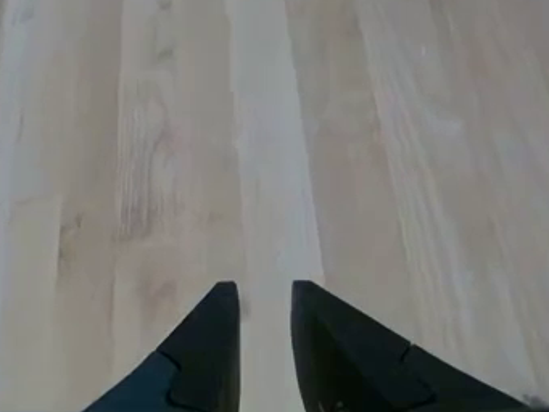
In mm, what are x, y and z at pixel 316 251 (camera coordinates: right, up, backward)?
(24, -28, -320)

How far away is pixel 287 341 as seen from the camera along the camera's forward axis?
0.304 m

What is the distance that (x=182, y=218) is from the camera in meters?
0.353

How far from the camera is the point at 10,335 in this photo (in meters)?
0.356

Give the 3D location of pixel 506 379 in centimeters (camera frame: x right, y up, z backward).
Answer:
(11.3, -8.6, -27.1)

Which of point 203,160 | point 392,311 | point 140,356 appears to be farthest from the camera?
point 203,160

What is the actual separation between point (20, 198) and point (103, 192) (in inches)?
3.16

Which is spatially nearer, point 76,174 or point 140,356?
point 140,356

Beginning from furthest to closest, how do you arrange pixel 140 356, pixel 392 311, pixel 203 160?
pixel 203 160, pixel 140 356, pixel 392 311

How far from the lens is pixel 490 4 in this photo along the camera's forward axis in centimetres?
35.1

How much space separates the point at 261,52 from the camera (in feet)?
1.270

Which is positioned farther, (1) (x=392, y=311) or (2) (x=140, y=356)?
(2) (x=140, y=356)

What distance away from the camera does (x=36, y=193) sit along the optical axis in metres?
0.398

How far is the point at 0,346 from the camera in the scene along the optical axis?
35.4cm

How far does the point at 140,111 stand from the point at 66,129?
0.227ft

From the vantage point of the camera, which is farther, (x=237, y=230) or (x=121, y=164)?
(x=121, y=164)

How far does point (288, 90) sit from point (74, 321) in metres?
0.218

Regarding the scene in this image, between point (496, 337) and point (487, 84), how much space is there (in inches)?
5.94

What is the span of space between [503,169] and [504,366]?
0.108 m

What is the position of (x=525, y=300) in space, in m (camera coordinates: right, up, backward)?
(0.127, -0.048, -0.282)

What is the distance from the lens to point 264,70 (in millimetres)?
380

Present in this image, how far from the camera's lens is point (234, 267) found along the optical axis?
33.0cm

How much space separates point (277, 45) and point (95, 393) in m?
0.272
